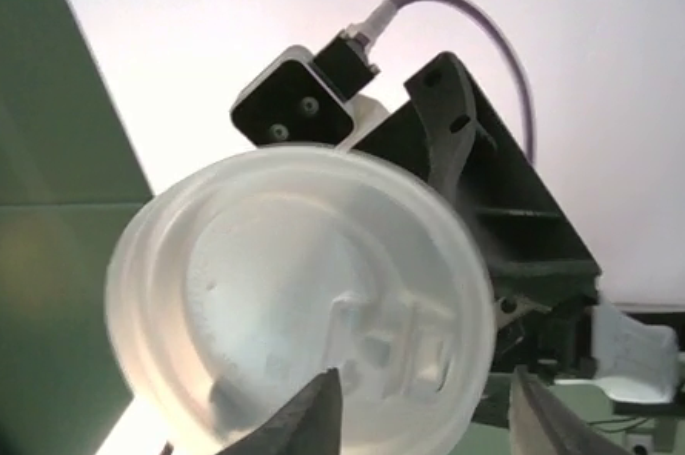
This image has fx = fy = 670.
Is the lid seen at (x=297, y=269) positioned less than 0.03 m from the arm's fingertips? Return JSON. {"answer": false}
